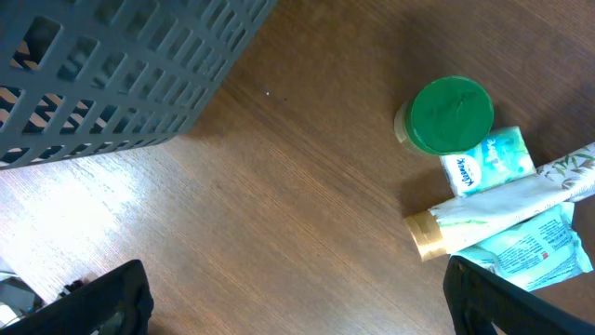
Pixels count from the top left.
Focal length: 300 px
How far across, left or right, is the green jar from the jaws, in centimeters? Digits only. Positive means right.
12.1
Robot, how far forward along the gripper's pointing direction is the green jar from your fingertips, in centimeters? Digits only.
17.3
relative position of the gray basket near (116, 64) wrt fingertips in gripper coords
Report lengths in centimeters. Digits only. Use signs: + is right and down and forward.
[-10.9, -4.9, 11.8]
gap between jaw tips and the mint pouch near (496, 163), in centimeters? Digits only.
28.4
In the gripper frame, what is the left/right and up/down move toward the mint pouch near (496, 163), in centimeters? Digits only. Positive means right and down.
[19.6, 5.4]
